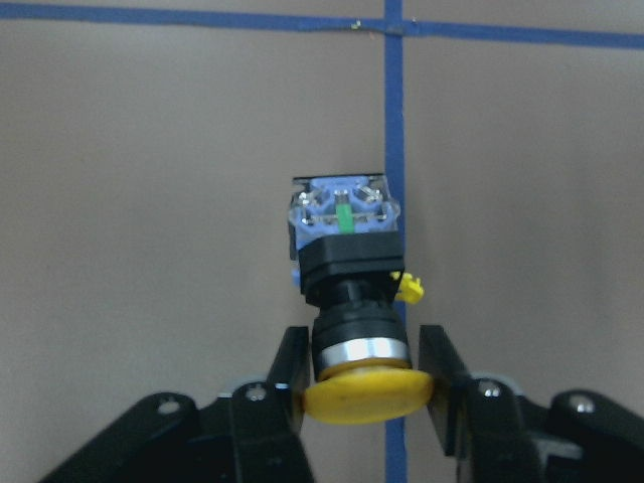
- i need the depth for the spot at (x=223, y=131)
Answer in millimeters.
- The spot at (x=223, y=131) sits about 238 mm away.
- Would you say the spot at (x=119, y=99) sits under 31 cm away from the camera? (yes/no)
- Yes.
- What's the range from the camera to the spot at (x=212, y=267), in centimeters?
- The depth is 21.9 cm.
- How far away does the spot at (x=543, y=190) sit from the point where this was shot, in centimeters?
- I'd estimate 24.2 cm.
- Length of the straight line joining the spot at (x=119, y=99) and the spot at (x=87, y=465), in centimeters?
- Somewhere around 19.9 cm.
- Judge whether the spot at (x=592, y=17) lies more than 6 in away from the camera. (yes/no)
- Yes.
